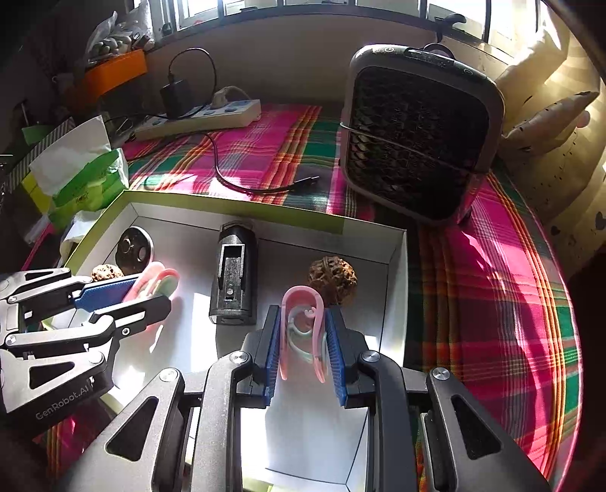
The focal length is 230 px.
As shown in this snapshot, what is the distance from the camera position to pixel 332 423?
3.77 inches

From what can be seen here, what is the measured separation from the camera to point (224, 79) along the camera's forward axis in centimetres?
38.5

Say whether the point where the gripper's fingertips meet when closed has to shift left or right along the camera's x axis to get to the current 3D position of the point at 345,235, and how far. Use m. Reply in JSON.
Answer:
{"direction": "right", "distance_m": 0.027}

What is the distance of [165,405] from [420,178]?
7.23 inches

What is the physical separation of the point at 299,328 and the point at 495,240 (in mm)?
203

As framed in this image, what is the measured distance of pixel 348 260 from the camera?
154 millimetres

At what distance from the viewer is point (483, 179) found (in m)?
0.118

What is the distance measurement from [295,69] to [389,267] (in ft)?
1.420

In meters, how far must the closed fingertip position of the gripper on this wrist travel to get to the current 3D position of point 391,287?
0.056

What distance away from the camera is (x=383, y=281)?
0.144 meters

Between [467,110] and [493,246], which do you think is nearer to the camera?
[467,110]

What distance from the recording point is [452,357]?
11.2 cm

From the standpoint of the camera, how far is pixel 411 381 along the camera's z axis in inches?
2.63

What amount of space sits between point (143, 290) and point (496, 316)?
0.248 meters

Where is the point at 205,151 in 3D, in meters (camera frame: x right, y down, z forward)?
(-0.125, -0.133, 0.265)

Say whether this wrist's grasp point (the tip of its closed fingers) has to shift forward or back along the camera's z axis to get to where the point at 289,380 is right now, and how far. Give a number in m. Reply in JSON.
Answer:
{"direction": "back", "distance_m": 0.018}

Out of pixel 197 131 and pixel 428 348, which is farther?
pixel 197 131

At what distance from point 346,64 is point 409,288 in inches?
16.73

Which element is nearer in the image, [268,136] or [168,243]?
[168,243]

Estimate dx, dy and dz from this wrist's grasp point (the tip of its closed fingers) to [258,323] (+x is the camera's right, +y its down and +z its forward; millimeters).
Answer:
(-26, 4, 2)

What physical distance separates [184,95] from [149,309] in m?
0.387

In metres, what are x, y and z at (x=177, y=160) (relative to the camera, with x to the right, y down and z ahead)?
(-0.161, -0.123, 0.258)

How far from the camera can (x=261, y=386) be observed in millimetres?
69

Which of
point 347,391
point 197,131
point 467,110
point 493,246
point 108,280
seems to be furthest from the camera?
point 197,131

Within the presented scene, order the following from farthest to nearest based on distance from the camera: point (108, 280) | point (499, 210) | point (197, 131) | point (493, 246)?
point (197, 131), point (499, 210), point (493, 246), point (108, 280)

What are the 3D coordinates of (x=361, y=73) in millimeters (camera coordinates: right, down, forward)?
(40, -119, 116)

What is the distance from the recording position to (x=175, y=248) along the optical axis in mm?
166
